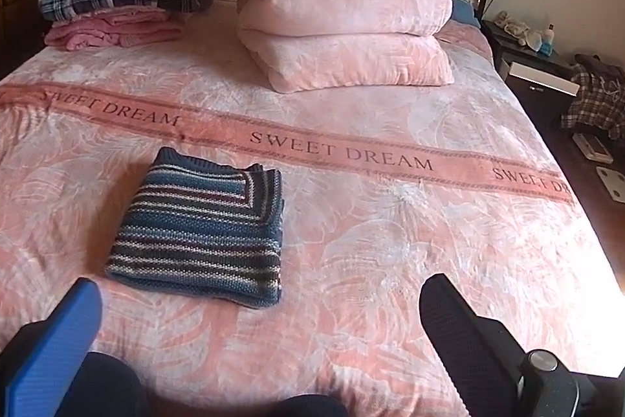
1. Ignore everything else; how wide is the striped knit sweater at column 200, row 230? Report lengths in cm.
Maybe 23.7 cm.
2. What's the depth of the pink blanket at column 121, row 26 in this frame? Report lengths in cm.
I'd estimate 120.4 cm.
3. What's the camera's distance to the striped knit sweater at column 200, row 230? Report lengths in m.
Close to 0.574 m.
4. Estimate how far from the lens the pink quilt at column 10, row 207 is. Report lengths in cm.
I'd estimate 63.3 cm.
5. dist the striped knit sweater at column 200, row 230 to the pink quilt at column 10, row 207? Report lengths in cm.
Estimated: 38.4 cm.
